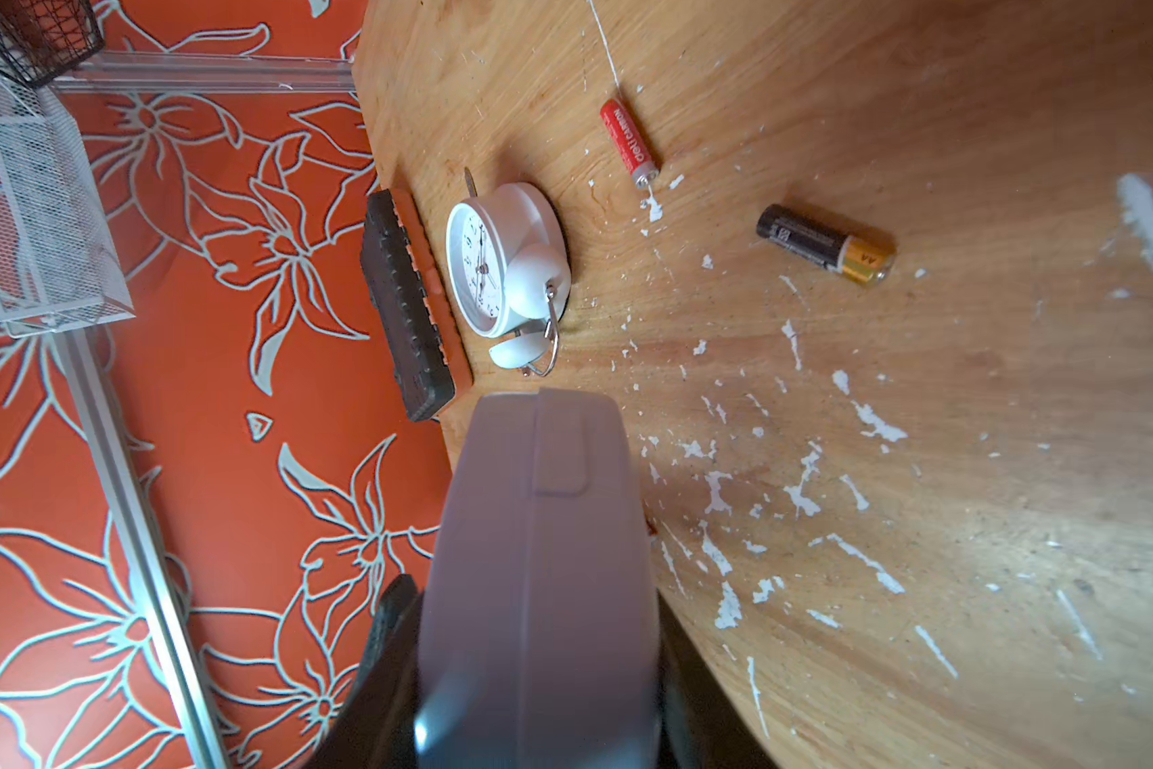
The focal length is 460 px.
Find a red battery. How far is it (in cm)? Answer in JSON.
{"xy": [614, 113], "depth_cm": 24.9}
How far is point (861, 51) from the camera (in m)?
0.159
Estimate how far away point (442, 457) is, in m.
0.814
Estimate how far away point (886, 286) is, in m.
0.170
